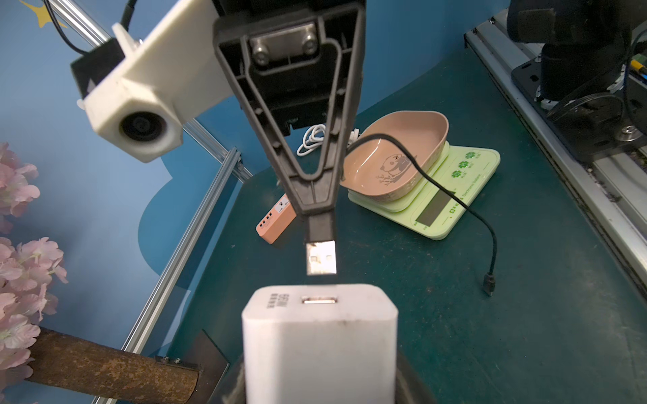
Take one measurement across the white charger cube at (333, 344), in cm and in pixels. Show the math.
True span ≈ 4.4 cm
Edge pixels: (243, 344), (396, 344)
Apparent span = 396 - 243 = 153 px
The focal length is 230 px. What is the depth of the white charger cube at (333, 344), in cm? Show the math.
Distance from the camera = focal length · true span / apparent span = 230 · 4.4 / 153 = 6.6 cm
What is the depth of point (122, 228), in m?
0.498
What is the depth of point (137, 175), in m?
0.547
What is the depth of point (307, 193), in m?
0.093
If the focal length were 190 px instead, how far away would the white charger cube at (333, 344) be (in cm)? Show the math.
Distance from the camera = focal length · true span / apparent span = 190 · 4.4 / 153 = 5.5 cm
